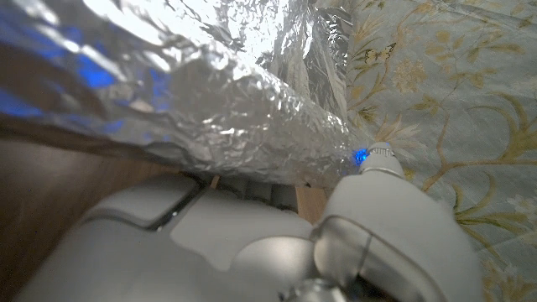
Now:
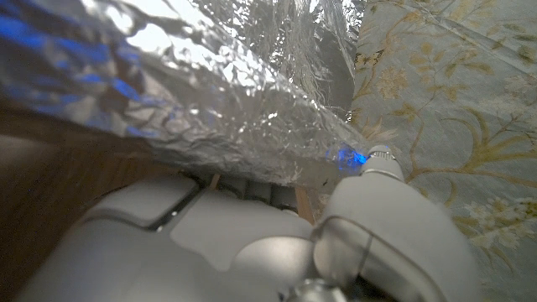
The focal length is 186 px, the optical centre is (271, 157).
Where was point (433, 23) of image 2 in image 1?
[447, 10]
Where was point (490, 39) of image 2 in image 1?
[515, 18]
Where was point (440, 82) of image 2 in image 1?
[463, 69]
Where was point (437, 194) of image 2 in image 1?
[473, 189]
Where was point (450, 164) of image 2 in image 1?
[484, 156]
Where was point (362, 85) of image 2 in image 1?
[376, 81]
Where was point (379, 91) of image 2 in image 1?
[395, 86]
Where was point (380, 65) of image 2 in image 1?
[393, 58]
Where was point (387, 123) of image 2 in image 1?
[407, 118]
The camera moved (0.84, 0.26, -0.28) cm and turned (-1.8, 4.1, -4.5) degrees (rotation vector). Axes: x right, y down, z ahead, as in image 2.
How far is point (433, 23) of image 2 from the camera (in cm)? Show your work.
Same point in image 1: (447, 10)
Lens distortion: small, but non-square pixels can throw off triangulation
Depth ≈ 47.9 cm
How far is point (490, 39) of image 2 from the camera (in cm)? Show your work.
Same point in image 1: (515, 18)
Lens distortion: small, but non-square pixels can throw off triangulation
Depth ≈ 39.8 cm
